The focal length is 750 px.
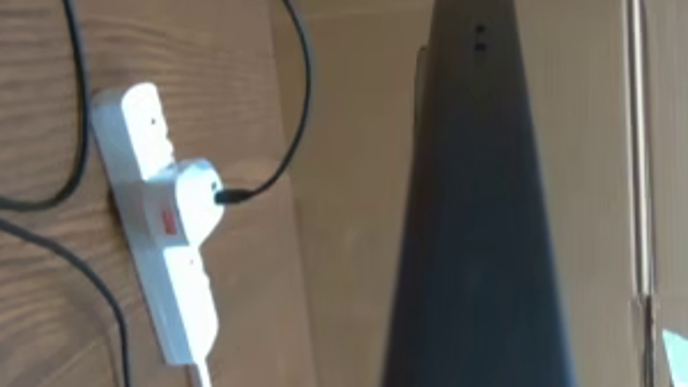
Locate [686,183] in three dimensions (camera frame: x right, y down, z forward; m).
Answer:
(0.428, -0.014, 0.894)

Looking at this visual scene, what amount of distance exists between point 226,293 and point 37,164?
29.4 cm

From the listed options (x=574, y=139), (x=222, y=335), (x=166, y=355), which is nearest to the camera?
(x=166, y=355)

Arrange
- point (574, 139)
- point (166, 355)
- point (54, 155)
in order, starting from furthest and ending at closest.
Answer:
1. point (574, 139)
2. point (166, 355)
3. point (54, 155)

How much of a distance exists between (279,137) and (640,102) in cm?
44.3

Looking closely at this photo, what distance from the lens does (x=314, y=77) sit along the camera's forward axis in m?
0.951

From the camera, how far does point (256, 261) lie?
796mm

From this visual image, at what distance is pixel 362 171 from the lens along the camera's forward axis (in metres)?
0.959

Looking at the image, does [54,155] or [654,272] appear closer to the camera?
[54,155]

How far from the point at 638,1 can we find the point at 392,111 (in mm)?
324

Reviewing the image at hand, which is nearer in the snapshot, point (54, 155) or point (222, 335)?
point (54, 155)

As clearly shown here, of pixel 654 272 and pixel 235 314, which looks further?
pixel 654 272

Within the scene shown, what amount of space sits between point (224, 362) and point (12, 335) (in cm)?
29.7

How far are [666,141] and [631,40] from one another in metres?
0.131

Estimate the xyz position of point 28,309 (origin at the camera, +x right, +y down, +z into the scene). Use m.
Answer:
(-0.167, 0.063, 0.415)

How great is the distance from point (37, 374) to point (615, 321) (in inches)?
28.97

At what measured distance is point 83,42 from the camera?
50.7 centimetres

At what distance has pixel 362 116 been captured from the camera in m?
0.950

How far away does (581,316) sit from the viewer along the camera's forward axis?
3.085 ft

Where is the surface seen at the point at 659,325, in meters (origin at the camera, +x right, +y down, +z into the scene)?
(0.410, 0.171, 0.924)

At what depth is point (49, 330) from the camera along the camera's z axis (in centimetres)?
43.1

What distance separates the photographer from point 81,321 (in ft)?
1.519

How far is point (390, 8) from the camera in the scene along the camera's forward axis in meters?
0.927
